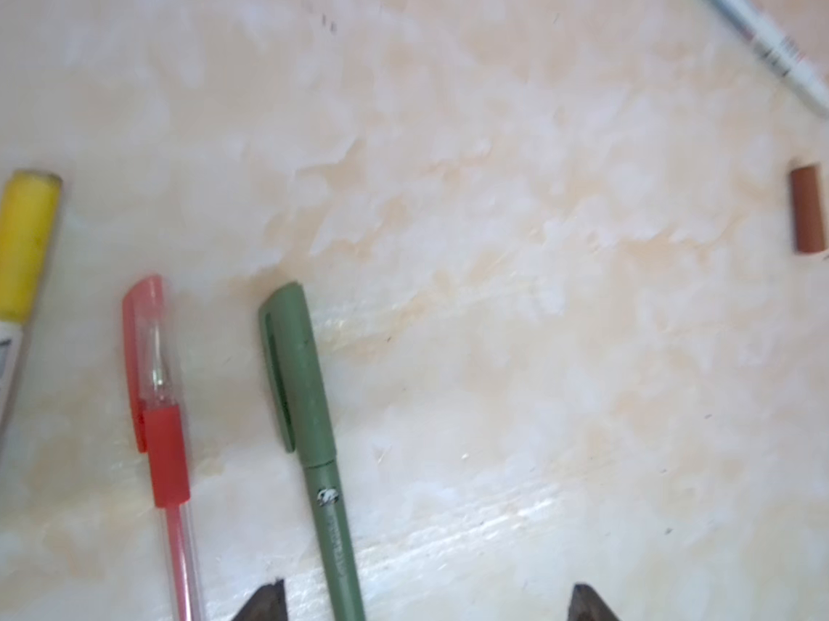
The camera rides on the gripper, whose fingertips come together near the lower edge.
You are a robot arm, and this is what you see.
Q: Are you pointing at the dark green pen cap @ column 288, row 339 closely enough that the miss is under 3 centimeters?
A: no
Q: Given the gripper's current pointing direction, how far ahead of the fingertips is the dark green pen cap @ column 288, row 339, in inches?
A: 3
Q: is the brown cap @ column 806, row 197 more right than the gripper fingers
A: yes
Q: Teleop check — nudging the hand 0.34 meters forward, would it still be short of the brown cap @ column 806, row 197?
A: no
